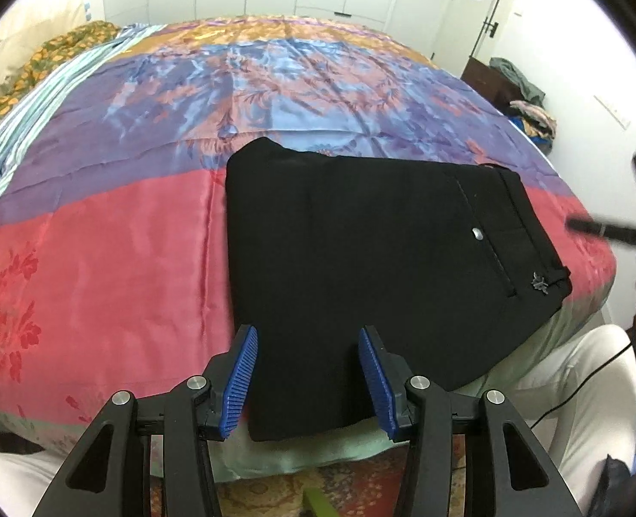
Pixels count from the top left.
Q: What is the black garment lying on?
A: The black garment is lying on the bed with the colourful cover.
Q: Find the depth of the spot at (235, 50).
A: 50 cm.
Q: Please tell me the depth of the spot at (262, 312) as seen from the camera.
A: 16 cm.
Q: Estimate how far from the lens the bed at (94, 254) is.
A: 18 cm.
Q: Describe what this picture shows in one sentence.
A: A folded black garment lies on a bed with a shiny pink, purple and gold cover, with black gripper jaws with blue pads in front of it.
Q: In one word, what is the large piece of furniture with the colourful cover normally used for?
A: Sleeping
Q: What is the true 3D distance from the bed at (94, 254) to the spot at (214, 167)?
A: 16 cm.
